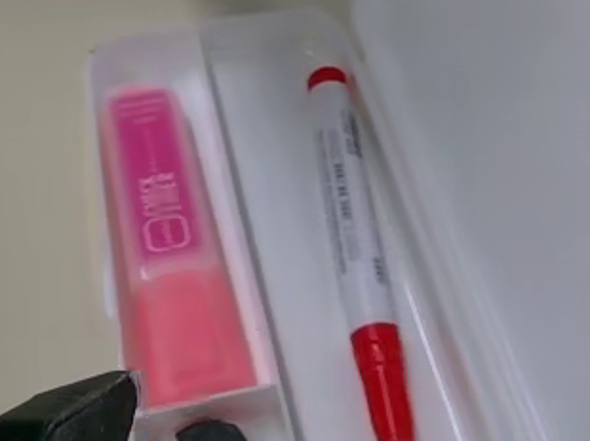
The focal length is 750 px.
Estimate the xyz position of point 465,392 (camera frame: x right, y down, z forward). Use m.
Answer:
(0.045, 0.046, 0.195)

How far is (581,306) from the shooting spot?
17.9cm

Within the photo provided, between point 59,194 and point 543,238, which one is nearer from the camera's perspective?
point 543,238

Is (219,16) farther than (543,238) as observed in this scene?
Yes

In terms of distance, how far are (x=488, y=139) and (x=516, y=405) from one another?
0.074 metres

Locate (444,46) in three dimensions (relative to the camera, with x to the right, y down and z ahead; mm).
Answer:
(45, -52, 231)

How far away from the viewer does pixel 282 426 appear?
0.193m

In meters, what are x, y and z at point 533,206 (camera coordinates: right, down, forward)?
(0.062, -0.004, 0.195)

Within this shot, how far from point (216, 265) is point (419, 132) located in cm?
7.5

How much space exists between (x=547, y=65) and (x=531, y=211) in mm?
39

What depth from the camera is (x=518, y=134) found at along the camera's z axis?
0.204 m

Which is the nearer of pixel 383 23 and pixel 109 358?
pixel 109 358

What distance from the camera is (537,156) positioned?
19.7 cm

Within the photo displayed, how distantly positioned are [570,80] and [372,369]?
90mm

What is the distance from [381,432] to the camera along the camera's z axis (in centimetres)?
18.7

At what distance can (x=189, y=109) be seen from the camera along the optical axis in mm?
254

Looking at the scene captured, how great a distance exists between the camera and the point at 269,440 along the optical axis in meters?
0.191

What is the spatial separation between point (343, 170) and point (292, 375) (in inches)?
2.57

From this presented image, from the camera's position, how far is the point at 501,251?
20.1 cm

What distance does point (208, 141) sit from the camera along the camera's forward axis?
24.7cm

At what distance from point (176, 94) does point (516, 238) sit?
120mm
